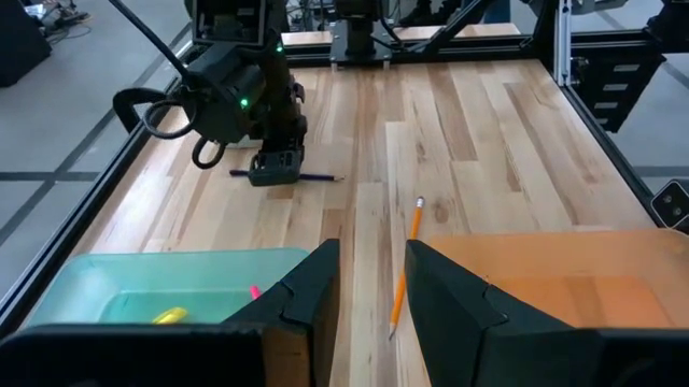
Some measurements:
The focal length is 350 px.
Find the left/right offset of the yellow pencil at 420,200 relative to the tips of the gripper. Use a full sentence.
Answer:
The side-to-side move that centers the gripper on the yellow pencil at 420,200 is 85mm to the right.
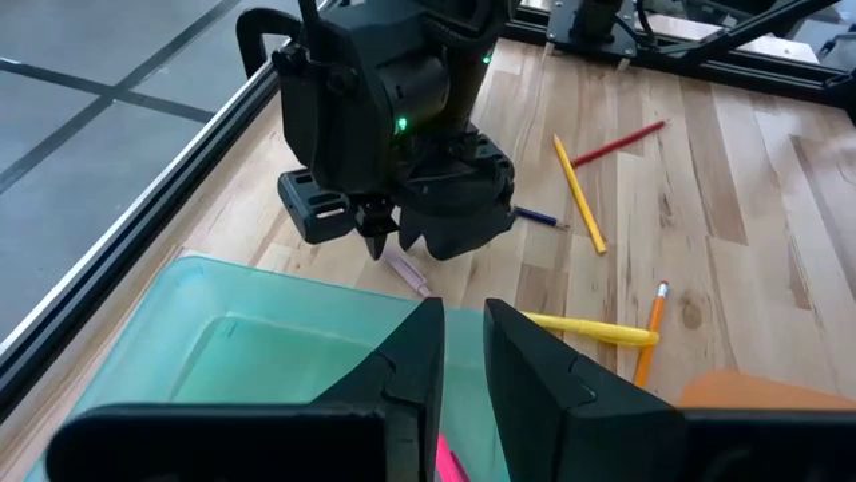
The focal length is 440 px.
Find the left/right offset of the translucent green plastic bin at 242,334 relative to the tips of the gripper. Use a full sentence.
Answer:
The side-to-side move that centers the gripper on the translucent green plastic bin at 242,334 is 156mm to the left.
